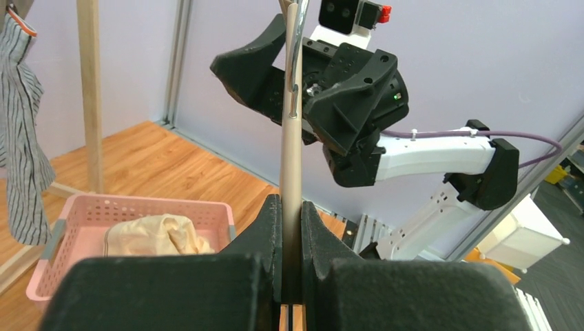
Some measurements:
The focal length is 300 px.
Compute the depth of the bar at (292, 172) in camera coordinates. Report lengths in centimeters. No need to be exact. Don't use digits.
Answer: fifteen centimetres
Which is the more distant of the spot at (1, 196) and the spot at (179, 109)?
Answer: the spot at (179, 109)
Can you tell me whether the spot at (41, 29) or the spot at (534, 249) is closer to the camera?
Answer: the spot at (41, 29)
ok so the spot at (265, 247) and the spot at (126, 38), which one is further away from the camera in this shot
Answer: the spot at (126, 38)
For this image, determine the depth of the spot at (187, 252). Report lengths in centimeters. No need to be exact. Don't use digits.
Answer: fifty-six centimetres
